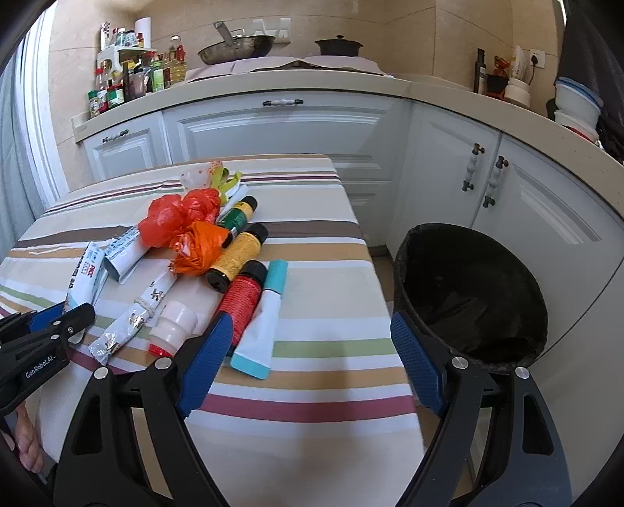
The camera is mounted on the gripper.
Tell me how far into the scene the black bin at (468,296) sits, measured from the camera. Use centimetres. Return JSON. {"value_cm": 39.1}
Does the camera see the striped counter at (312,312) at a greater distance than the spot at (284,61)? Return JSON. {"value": false}
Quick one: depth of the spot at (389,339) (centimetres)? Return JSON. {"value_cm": 14.7}
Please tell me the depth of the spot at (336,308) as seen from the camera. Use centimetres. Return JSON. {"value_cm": 16.7}
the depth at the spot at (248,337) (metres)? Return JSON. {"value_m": 0.134}
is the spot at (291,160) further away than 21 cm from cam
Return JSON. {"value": true}
